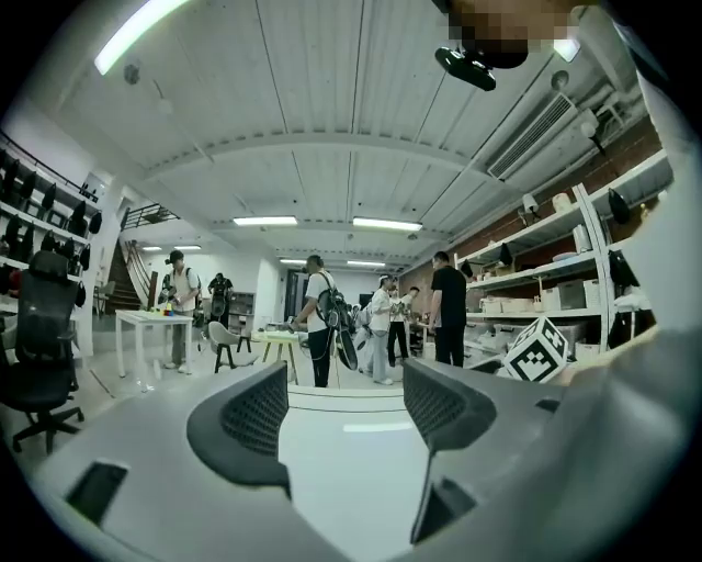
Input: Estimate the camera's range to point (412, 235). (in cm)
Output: 324
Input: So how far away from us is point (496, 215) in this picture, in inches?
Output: 89
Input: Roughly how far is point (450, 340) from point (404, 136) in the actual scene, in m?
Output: 2.40
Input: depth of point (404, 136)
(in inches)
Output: 59
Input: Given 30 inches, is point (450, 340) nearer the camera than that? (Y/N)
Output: N.
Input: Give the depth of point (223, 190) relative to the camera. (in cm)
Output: 233
